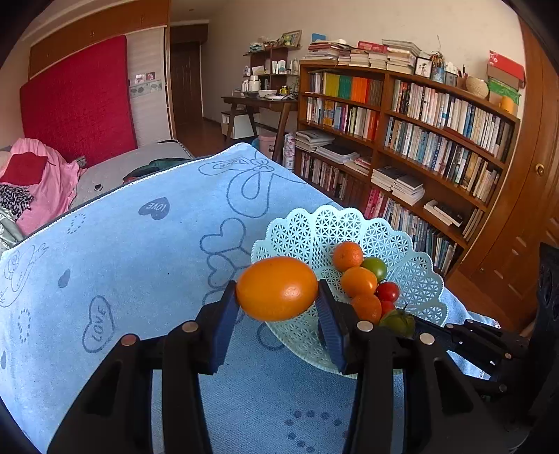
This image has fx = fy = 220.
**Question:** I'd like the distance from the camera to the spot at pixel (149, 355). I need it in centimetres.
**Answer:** 6.3 cm from the camera.

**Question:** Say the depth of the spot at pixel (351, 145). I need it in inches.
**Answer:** It's roughly 64.2 in from the lens.

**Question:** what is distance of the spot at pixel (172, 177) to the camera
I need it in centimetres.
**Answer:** Maybe 44.1 cm.

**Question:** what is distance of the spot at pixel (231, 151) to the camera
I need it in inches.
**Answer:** Approximately 21.4 in.

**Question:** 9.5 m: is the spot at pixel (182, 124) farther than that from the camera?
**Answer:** Nope.

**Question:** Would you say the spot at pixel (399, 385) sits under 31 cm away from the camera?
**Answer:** Yep.

